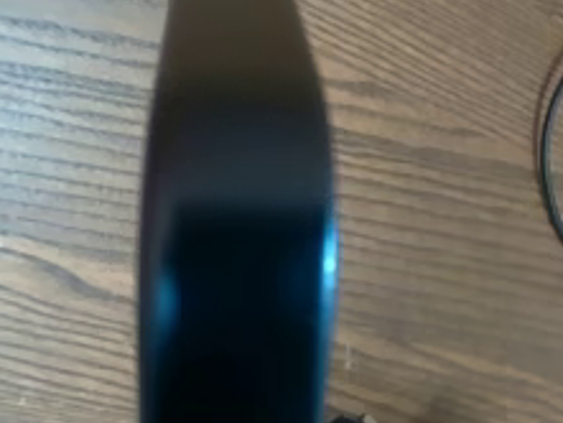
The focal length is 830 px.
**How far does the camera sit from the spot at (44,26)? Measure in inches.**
12.7 inches

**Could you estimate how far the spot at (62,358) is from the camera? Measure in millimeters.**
334 millimeters

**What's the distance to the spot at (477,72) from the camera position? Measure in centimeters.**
46.7 centimeters

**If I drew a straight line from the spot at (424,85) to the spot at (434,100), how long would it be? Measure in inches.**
0.4 inches

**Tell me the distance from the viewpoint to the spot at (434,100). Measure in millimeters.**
450 millimeters

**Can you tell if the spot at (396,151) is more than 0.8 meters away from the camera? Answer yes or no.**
no

